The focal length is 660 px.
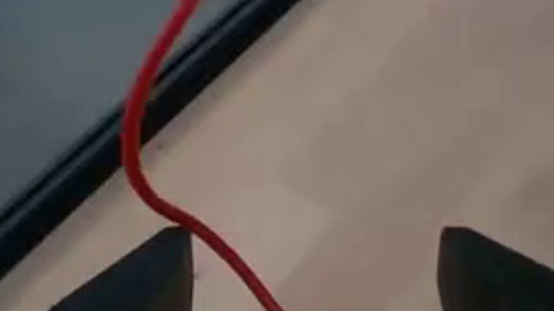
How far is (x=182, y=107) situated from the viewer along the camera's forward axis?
14.70 inches

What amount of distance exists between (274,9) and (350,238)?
0.580 feet

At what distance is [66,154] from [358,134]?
0.15m

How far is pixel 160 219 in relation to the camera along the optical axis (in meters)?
0.32

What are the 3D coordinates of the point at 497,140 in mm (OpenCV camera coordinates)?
(98, -7, 296)

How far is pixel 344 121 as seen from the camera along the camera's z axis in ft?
1.09

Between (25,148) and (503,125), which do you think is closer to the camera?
(503,125)

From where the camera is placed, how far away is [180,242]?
9.7cm

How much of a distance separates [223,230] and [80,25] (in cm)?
186.9

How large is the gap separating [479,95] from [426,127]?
31mm

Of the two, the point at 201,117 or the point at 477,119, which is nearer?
the point at 477,119

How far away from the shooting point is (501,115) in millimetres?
306

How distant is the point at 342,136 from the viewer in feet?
1.07

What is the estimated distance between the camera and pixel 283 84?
0.36m

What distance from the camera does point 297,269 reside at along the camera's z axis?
28.0 centimetres

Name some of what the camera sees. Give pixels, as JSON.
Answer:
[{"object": "thin red wire", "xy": [150, 197]}]

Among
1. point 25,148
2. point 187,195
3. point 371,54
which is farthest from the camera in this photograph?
point 25,148

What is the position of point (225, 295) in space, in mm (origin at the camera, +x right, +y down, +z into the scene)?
(-22, 59, 282)
